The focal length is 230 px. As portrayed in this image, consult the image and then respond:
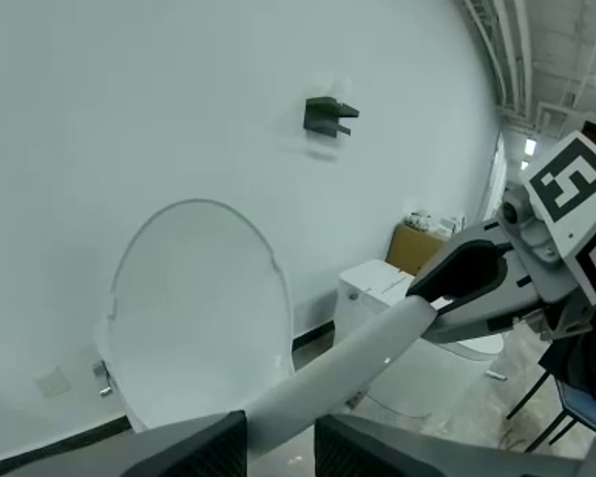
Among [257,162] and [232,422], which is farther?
[257,162]

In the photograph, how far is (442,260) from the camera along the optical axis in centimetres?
21.7

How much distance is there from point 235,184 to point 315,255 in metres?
0.489

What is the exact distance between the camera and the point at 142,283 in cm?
28.2

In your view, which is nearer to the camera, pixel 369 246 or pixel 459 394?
pixel 459 394

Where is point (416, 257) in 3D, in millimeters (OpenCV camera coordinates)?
(728, 91, 1385)

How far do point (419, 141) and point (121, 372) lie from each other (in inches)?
66.62

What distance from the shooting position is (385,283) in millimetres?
951

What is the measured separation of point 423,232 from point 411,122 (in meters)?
0.633

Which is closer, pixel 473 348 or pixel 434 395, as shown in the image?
pixel 473 348

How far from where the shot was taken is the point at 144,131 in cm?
46.8

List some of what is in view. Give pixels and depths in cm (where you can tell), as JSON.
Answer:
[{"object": "seat", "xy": [352, 365]}, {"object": "lid", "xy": [199, 309], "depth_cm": 34.6}]

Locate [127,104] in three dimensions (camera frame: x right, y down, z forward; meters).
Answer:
(-0.354, -0.314, 0.424)

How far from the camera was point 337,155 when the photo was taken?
3.041ft

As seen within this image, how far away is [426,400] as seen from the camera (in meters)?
0.734

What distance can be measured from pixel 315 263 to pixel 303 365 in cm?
51.5

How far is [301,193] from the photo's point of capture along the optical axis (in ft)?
2.828

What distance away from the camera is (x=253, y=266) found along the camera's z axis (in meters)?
0.414
